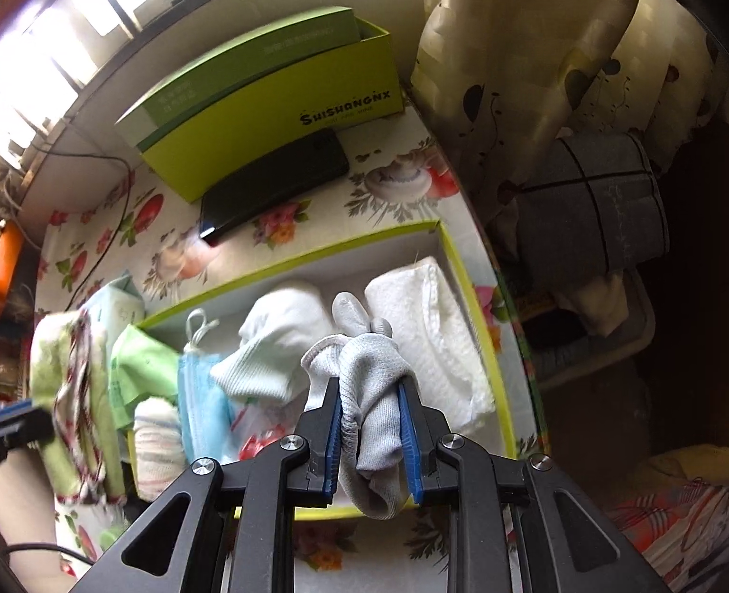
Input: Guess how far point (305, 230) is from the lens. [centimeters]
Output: 23.5 cm
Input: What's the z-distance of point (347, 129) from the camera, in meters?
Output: 0.278 m
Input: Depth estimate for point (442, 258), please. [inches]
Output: 7.0 in
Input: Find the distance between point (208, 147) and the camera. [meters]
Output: 0.243 m
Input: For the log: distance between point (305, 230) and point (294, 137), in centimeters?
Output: 12.2 cm
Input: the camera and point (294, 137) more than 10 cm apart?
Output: yes
